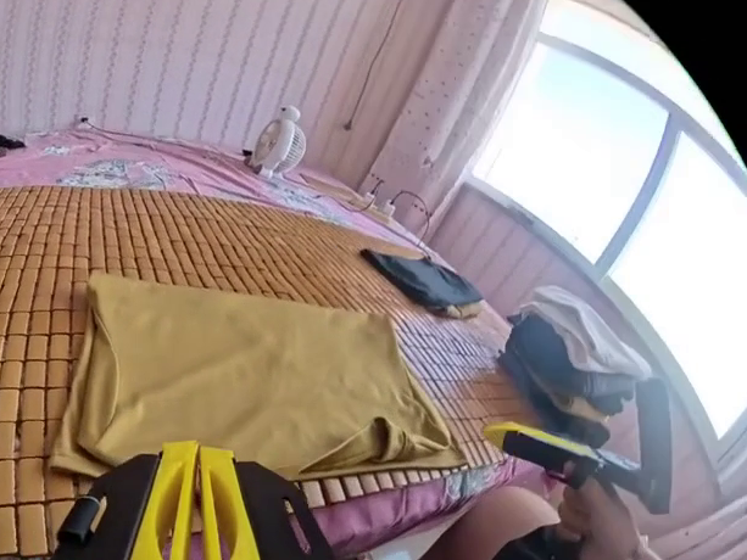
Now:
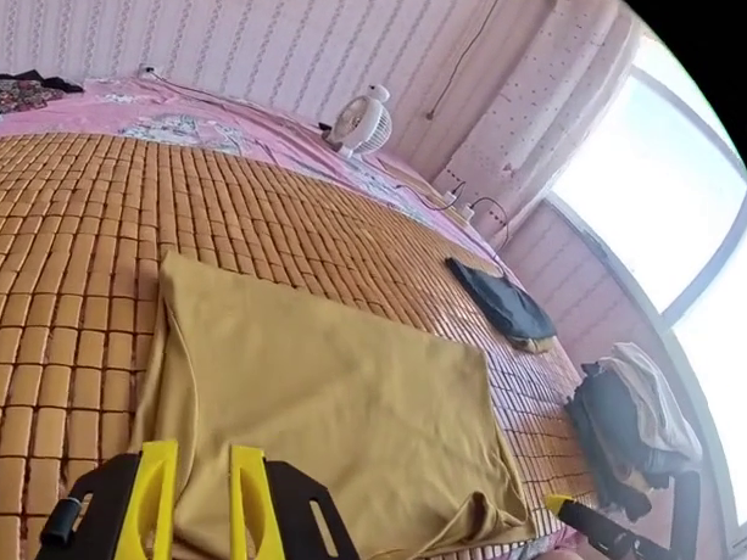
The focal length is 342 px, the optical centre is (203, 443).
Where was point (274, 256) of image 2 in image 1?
[189, 267]
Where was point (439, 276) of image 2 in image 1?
[353, 266]
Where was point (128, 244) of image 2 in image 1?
[65, 271]
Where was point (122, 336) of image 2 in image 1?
[61, 337]
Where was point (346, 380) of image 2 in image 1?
[248, 349]
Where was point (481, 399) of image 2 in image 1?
[390, 354]
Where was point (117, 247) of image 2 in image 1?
[56, 275]
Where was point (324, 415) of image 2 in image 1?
[228, 375]
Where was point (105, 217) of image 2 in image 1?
[46, 253]
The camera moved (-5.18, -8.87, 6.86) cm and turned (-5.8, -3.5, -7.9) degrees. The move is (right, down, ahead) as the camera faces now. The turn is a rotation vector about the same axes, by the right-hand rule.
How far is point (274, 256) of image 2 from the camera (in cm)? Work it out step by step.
In image 1: (189, 267)
Lens distortion: too large to triangulate
Depth by eye ~ 45.7 cm
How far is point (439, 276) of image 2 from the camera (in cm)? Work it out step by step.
In image 1: (353, 266)
Lens distortion: too large to triangulate
Depth by eye ~ 62.4 cm
